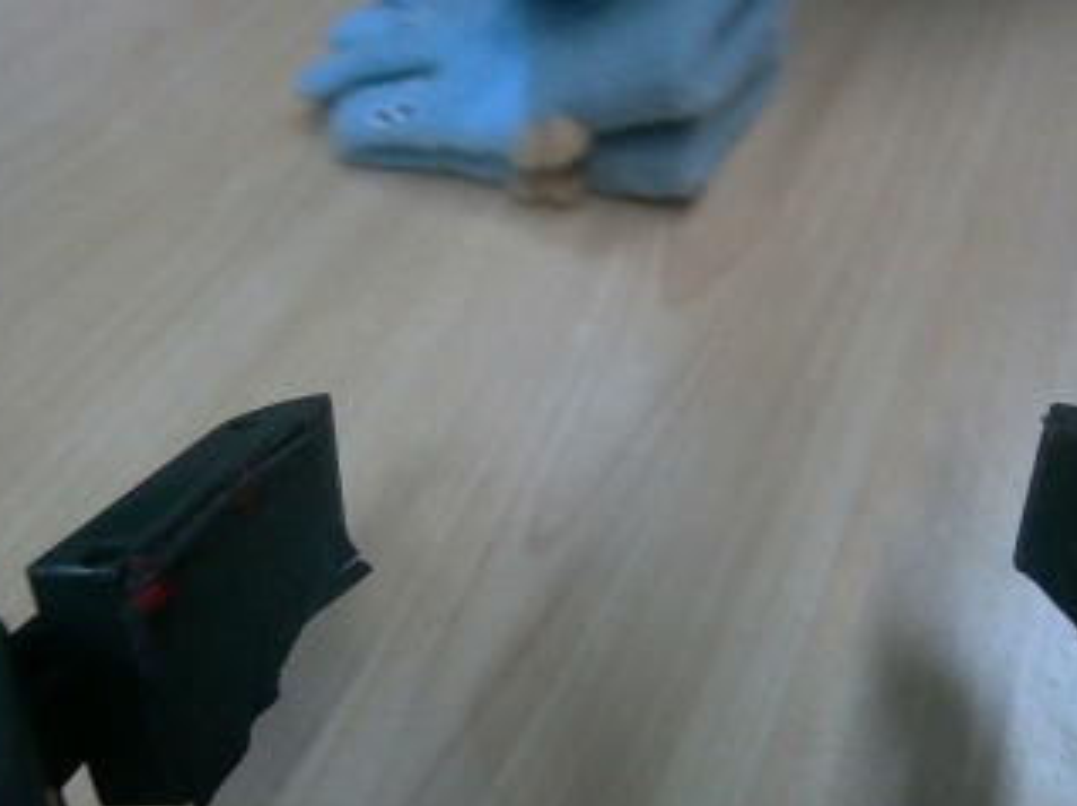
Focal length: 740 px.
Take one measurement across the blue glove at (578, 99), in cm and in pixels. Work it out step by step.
True size ≈ 12.4 cm
Edges: (309, 99), (763, 99)
Apparent size = 763 - 309 = 454 px
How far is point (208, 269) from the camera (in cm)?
18.1
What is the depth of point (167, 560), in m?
0.064
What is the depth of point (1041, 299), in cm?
14.6
